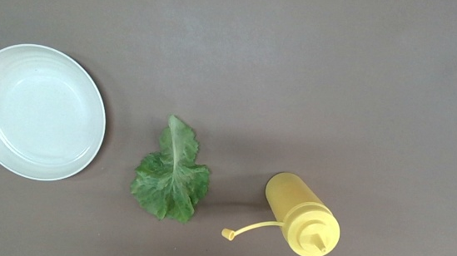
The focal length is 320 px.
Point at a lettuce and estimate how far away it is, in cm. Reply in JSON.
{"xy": [169, 184], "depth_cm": 50.6}
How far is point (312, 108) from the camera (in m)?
0.49
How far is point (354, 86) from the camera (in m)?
0.48
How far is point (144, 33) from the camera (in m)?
0.46
